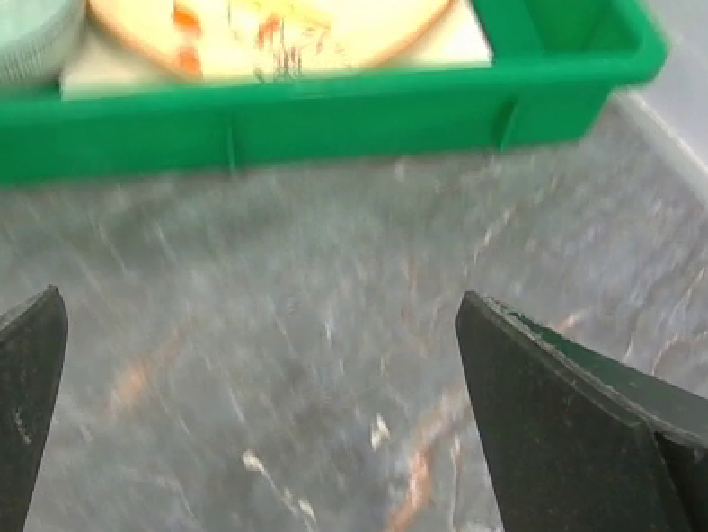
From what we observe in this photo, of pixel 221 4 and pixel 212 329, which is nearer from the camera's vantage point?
pixel 212 329

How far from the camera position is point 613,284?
0.312 metres

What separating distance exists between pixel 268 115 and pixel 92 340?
0.386 ft

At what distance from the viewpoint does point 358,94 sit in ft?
0.918

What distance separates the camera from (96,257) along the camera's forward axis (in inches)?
11.66

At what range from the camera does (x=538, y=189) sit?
13.21 inches

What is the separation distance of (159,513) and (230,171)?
154 mm

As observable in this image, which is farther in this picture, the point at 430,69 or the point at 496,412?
the point at 430,69

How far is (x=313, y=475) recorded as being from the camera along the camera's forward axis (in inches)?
10.14

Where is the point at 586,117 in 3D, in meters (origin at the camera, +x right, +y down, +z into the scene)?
(0.106, -0.068, 0.332)

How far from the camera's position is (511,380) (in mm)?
125

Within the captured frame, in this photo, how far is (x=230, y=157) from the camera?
31.1 cm

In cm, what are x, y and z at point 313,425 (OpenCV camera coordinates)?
(-1.6, 5.9, 26.7)

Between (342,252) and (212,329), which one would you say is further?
(342,252)

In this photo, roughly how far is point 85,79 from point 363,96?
0.141 m

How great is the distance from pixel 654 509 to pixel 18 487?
9.9 centimetres

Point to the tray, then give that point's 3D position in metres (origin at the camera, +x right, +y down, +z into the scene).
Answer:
(238, 121), at (-0.049, -0.061, 0.291)

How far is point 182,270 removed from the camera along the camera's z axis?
29.7 centimetres
